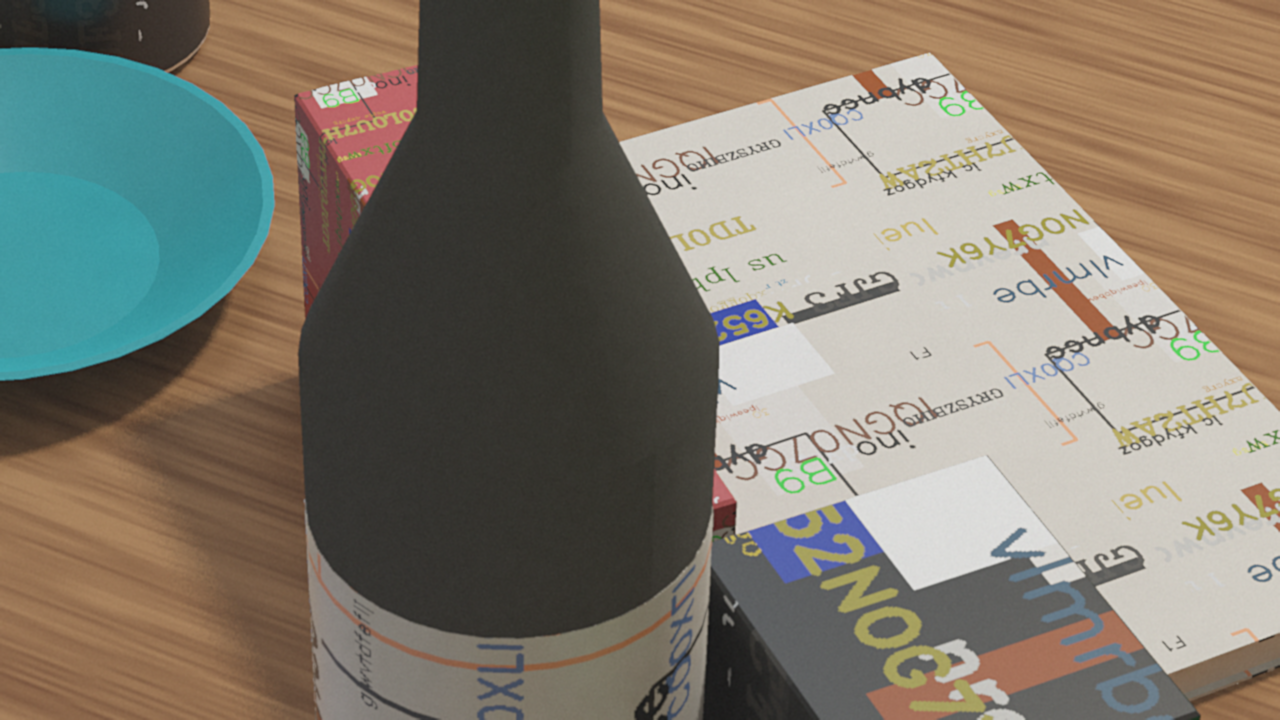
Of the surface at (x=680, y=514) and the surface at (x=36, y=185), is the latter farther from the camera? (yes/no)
Yes.
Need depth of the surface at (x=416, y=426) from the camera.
Approximately 23.8 in.
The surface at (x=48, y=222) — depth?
Approximately 37.5 in.
